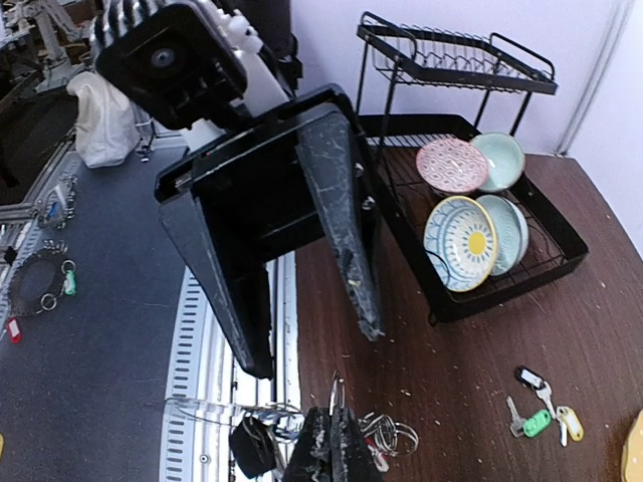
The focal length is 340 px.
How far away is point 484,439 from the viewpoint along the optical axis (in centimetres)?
32.2

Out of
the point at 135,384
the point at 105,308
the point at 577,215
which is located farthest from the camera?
the point at 577,215

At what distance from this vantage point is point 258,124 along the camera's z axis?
0.480 ft

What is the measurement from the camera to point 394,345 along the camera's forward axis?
401mm

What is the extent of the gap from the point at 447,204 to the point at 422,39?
30.5 centimetres

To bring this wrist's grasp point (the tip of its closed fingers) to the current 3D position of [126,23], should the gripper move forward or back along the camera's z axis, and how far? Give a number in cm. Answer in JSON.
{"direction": "back", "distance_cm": 2.4}

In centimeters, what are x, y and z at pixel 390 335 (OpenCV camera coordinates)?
(8.0, 12.2, 40.9)

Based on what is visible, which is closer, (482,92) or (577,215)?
(577,215)

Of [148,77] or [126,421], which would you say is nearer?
[148,77]

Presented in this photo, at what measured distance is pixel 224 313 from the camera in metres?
0.115

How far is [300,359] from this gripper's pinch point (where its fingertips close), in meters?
0.310

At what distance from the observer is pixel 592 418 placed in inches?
12.63

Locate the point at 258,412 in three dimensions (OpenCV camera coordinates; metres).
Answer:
(-0.074, 0.190, 0.336)

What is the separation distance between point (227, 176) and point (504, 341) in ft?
1.374

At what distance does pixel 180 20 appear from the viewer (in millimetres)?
76

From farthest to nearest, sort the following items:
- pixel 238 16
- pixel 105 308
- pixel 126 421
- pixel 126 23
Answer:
1. pixel 105 308
2. pixel 126 421
3. pixel 238 16
4. pixel 126 23

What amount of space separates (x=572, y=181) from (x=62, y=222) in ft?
3.464

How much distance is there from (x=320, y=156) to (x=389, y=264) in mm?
372

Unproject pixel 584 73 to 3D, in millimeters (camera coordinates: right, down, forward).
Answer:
(606, -387, 578)

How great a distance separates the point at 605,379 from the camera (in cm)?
35.4

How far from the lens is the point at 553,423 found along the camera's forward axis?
32.5 cm

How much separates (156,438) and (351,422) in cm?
35.3

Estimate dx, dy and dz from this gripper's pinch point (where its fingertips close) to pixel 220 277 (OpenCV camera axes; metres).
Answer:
(-0.040, -0.041, 0.027)

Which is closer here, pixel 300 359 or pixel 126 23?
pixel 126 23

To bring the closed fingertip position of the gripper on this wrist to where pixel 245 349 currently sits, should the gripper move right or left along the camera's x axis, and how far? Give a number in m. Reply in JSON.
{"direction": "left", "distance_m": 0.029}

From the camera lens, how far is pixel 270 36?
175 millimetres

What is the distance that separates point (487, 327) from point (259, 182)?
0.393m
